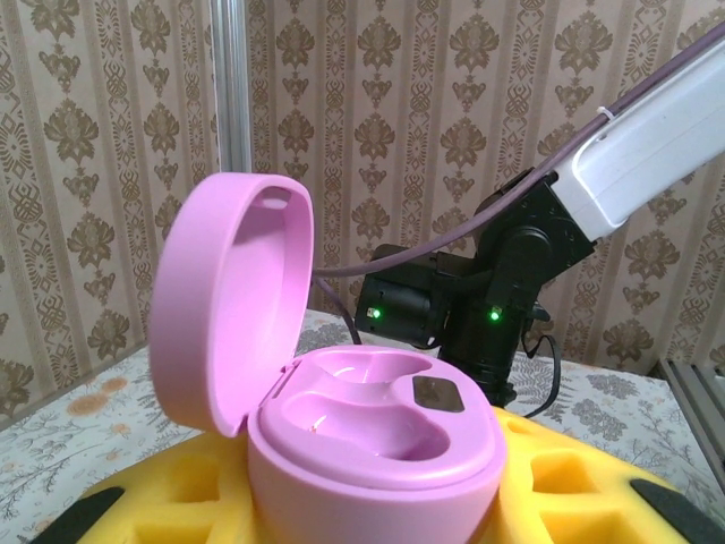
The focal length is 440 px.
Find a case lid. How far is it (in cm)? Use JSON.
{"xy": [202, 282], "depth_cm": 5.0}
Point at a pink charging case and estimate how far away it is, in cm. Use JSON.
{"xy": [376, 442], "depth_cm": 6.7}
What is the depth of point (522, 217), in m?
0.284
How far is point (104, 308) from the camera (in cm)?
60.4
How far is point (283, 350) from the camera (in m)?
0.091
